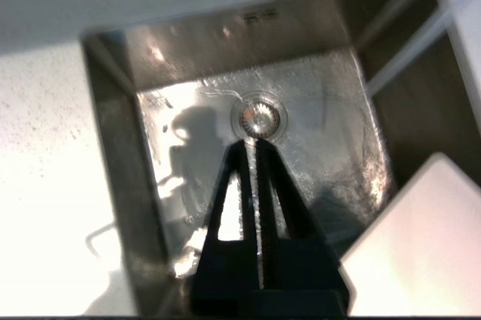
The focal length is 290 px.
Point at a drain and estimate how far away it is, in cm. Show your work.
Location: (258, 118)
Endpoints: (231, 112), (286, 118)
Size in the image = sqrt((286 - 231)^2 + (118 - 112)^2) = 55 px
Physical size: about 11.9 cm
Distance from the camera = focal length * physical size / size in the image = 290 * 11.9 / 55 = 62.7 cm
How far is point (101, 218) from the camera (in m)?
0.367
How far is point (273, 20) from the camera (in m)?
0.476
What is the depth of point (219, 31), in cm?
47.2
